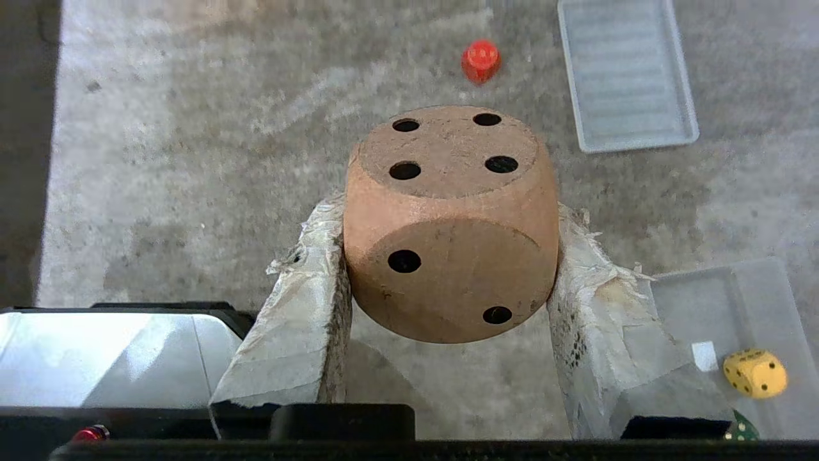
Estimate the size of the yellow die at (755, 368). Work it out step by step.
Actual span ≈ 6.6 cm
Opposite edges: (755, 349), (755, 398)
Span in the image = 398 - 349 = 49 px
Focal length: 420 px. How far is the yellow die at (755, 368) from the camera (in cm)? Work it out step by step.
Depth = focal length × actual span / span in the image = 420 × 6.6 / 49 = 56.6 cm
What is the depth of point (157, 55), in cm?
74.1
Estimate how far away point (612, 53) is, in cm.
68.0
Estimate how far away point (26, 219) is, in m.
0.711
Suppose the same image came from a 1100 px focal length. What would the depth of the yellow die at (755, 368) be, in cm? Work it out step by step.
Depth = focal length × actual span / span in the image = 1100 × 6.6 / 49 = 148.2 cm
